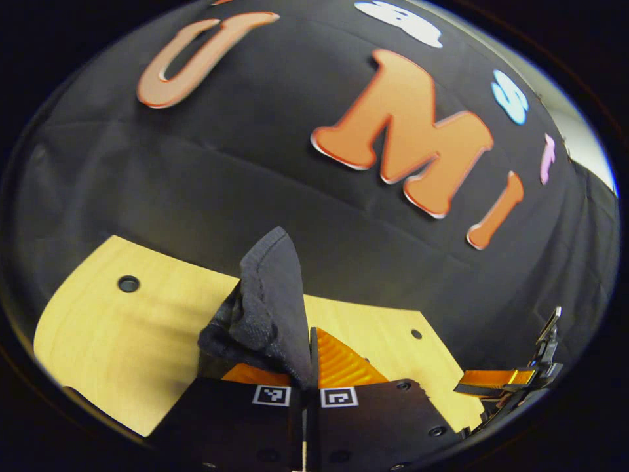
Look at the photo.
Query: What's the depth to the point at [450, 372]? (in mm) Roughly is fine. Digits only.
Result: 484
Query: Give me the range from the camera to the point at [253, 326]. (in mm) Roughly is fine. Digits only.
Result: 92
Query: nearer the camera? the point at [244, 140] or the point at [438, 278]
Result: point at [244, 140]
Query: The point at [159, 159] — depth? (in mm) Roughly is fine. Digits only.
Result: 320
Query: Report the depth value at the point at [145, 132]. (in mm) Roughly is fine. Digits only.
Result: 276
